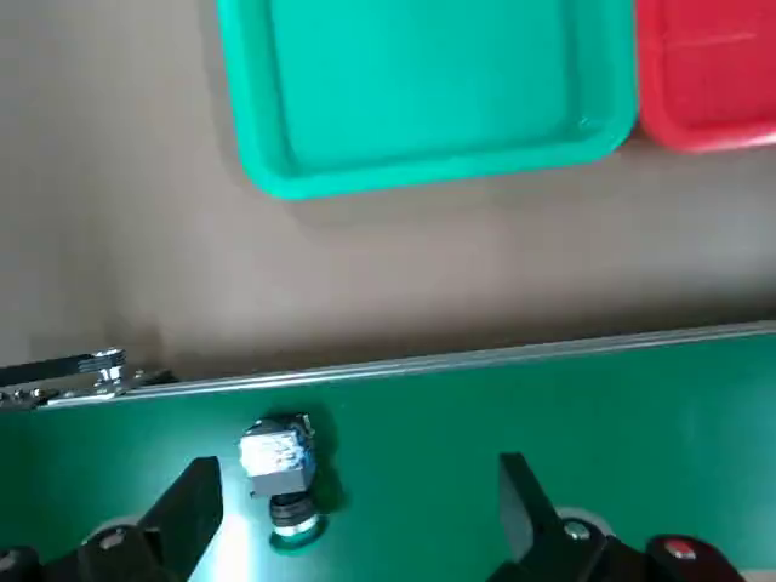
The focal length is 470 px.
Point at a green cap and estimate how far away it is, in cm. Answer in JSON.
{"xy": [298, 538], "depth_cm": 29.4}
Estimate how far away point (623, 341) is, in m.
0.281
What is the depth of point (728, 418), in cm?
27.8
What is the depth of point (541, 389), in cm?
28.4
